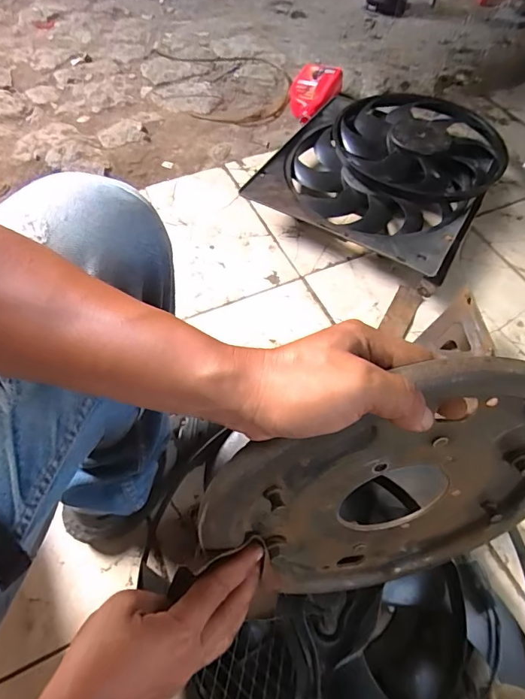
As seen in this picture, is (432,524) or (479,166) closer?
(432,524)

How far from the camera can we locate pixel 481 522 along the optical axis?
1.360ft

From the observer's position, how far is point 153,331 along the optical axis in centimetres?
24.9

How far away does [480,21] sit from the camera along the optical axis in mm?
1260

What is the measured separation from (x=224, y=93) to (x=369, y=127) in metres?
0.472

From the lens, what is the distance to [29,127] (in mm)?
1077

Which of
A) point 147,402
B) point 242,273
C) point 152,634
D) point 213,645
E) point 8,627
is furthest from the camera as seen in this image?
point 242,273

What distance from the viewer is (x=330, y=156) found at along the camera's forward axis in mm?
1009

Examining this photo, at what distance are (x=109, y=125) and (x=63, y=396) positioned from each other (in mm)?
1023

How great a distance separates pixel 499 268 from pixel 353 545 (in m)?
0.672

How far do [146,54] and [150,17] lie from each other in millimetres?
212

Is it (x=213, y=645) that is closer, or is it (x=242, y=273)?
(x=213, y=645)

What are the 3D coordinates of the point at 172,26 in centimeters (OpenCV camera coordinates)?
(-28.4, -102.5, 140.2)

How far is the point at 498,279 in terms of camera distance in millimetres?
846

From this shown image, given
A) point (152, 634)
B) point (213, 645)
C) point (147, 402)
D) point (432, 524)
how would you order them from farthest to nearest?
point (432, 524) > point (213, 645) > point (152, 634) > point (147, 402)

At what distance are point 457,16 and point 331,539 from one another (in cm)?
159.5

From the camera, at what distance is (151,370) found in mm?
244

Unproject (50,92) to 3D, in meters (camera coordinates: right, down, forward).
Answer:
(-0.546, -0.662, 1.155)

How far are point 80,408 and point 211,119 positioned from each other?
1038mm

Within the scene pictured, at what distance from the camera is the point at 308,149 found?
996mm

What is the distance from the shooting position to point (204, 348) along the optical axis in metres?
0.247

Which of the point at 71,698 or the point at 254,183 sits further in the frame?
the point at 254,183

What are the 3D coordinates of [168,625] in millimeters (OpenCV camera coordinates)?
(-60, 178, 300)
